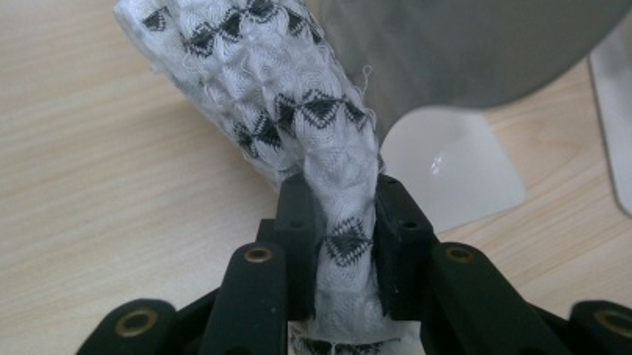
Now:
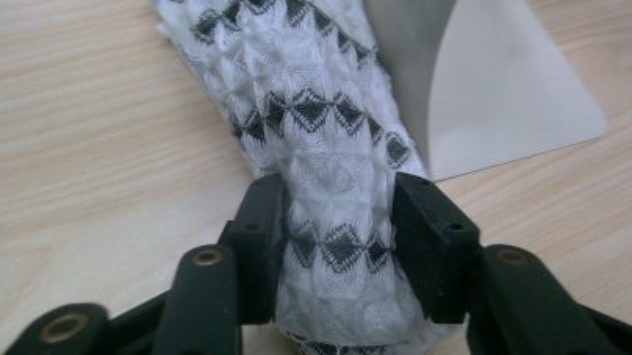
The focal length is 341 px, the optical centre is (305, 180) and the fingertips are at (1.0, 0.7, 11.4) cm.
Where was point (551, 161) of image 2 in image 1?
[479, 228]
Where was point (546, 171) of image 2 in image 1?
[476, 236]
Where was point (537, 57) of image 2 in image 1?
[473, 136]
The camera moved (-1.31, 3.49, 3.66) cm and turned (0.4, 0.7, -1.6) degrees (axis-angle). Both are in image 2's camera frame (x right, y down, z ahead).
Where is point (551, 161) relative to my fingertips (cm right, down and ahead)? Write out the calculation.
In image 1: (479, 228)
Lens distortion: small
With the camera's turn undone = (479, 228) rotated by (-0.4, -0.7, 1.6) degrees = (473, 235)
Shift in x = 473 - 551 = -78 px
Pixels from centre = 473 - 305 = 168 px
Depth = (focal length * move right - pixels from centre * move ahead) / shift = (341 * (-1.31) - 168 * 3.66) / (-78) = (-446.71 - 614.88) / (-78) = -1061.59 / (-78) = 13.6 cm
Right of the camera = (x - centre x) * depth / focal length = (551 - 305) * 13.6 / 341 = 9.8 cm
Down from the camera = (y - centre y) * depth / focal length = (161 - 180) * 13.6 / 341 = -0.8 cm
From the fingertips = (right, down, depth) - fingertips = (9.8, -0.8, 13.6) - (1.0, 0.7, 11.4) = (8.8, -1.5, 2.2) cm
Would the fingertips close on that exact spot? no
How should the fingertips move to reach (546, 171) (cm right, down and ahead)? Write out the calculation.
In image 1: (476, 236)
Lens distortion: small
With the camera's turn undone = (476, 236) rotated by (-0.4, -0.7, 1.6) degrees = (469, 243)
Shift in x = 469 - 546 = -77 px
Pixels from centre = 469 - 305 = 164 px
Depth = (focal length * move right - pixels from centre * move ahead) / shift = (341 * (-1.31) - 164 * 3.66) / (-77) = (-446.71 - 600.24) / (-77) = -1046.95 / (-77) = 13.6 cm
Right of the camera = (x - centre x) * depth / focal length = (546 - 305) * 13.6 / 341 = 9.6 cm
Down from the camera = (y - centre y) * depth / focal length = (171 - 180) * 13.6 / 341 = -0.4 cm
From the fingertips = (right, down, depth) - fingertips = (9.6, -0.4, 13.6) - (1.0, 0.7, 11.4) = (8.6, -1.1, 2.2) cm
Would the fingertips close on that exact spot? no
